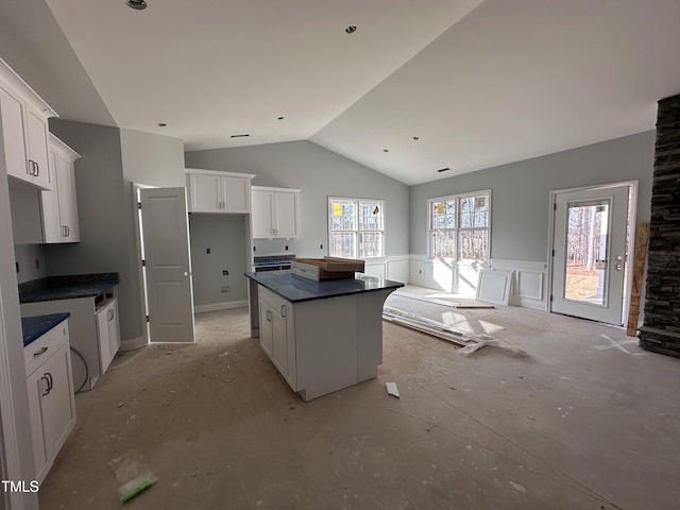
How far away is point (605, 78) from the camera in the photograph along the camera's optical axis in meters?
2.97

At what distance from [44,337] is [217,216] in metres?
3.77

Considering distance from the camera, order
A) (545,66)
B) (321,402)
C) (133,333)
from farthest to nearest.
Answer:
1. (133,333)
2. (545,66)
3. (321,402)

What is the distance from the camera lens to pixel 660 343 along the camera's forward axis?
3.19 m

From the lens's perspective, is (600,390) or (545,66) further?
(545,66)

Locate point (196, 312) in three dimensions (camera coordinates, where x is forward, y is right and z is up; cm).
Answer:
(511, -258, -104)

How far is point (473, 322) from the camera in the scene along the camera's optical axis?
4.33 m

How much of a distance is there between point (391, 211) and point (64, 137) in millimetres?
6013

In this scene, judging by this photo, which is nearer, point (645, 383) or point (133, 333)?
point (645, 383)

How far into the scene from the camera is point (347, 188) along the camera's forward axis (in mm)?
6617

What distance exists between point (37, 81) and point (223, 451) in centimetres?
322

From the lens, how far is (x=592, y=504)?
1464 mm

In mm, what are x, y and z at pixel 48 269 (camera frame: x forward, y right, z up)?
(3092, -3162, -156)

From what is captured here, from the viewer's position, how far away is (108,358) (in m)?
2.98

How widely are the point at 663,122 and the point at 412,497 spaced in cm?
447

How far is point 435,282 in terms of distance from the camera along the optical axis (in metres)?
6.95

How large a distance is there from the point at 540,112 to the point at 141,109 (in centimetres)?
479

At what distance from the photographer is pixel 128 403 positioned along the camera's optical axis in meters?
2.41

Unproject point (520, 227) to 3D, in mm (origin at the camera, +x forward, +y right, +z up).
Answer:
(5219, 3296, 496)

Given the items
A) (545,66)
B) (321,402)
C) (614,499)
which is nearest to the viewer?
(614,499)

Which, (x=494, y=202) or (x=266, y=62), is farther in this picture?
(x=494, y=202)

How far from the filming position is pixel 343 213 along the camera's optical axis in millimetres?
6668

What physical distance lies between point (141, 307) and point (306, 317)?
2540mm
